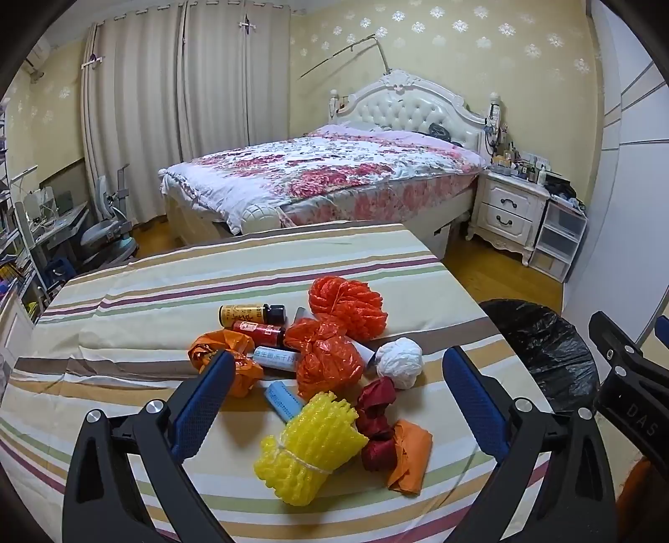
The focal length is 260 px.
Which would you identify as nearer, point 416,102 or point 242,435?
point 242,435

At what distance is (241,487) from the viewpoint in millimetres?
130

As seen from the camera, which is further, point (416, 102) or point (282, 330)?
point (416, 102)

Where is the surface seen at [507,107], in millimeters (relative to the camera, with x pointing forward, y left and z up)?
(1355, -1350, 1376)

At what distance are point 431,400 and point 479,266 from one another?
156.5cm

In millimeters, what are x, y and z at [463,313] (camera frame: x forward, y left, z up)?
(270, -145, -38)

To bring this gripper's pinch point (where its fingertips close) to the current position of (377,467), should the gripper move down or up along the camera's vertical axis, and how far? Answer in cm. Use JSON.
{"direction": "down", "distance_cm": 8.6}

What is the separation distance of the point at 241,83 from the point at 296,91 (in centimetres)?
83.4

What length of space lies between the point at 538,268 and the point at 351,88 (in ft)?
8.456

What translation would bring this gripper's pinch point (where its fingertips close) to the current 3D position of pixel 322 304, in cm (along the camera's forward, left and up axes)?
(10.8, 1.5, 1.2)

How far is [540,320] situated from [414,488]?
416mm

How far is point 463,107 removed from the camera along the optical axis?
62.38 inches

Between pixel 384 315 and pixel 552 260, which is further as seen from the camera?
pixel 552 260

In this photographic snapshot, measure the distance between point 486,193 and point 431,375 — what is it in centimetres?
174.4

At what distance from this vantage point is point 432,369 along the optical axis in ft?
0.702

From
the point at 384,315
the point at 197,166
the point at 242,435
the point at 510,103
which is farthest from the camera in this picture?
the point at 510,103

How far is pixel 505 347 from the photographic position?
0.733ft

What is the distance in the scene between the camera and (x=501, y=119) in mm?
1443

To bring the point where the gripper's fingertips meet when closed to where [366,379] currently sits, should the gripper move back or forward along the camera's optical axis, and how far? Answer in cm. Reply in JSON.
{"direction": "forward", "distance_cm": 8.0}

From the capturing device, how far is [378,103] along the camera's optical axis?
82.78 inches

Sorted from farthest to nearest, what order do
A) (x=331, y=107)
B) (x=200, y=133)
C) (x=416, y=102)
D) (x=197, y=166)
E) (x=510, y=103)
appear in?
(x=331, y=107) > (x=200, y=133) > (x=416, y=102) > (x=510, y=103) > (x=197, y=166)

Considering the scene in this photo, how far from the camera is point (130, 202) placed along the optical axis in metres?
1.914

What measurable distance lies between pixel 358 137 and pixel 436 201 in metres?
1.181

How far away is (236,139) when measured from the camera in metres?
2.461

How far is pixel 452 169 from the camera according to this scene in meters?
1.189

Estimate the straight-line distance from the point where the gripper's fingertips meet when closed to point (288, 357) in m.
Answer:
0.103

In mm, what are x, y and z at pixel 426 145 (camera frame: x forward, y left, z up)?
(1524, -613, 933)
